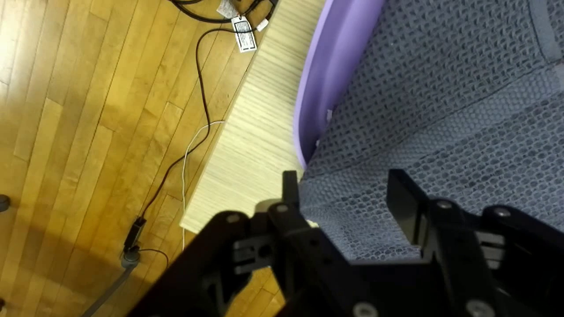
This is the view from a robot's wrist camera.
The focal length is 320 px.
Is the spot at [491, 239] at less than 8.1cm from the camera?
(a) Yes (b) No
b

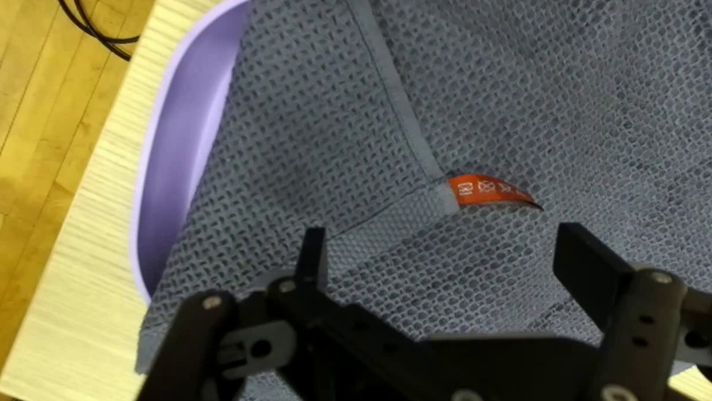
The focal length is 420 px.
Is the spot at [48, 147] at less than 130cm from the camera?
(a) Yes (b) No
a

